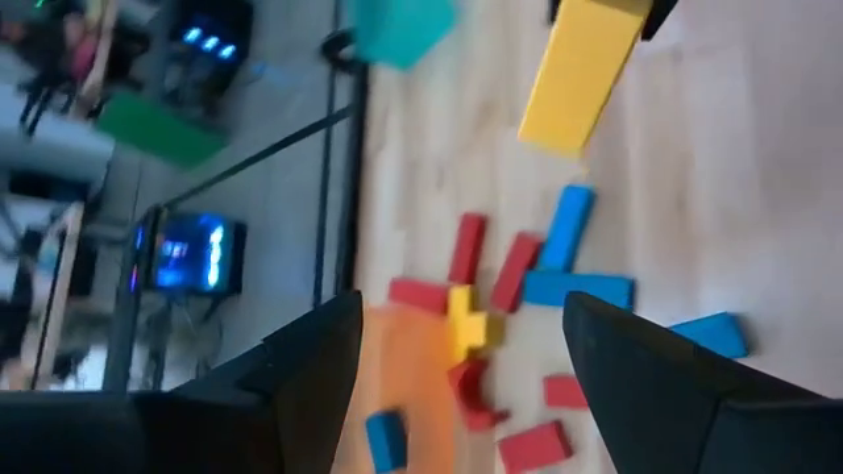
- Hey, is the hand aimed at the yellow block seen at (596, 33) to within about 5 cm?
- no
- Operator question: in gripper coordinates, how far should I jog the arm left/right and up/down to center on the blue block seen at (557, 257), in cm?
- 10.6 cm right / 8.6 cm down
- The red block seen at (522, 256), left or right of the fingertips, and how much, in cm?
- 8.0 cm right
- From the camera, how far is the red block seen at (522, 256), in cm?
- 40.0 cm
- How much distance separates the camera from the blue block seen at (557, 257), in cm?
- 37.6 cm
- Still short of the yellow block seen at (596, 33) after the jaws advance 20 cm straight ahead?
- no
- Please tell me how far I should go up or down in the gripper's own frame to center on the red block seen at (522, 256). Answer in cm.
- 9.4 cm down
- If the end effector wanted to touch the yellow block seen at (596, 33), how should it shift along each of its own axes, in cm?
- 5.4 cm right / 7.4 cm up / 7.9 cm forward
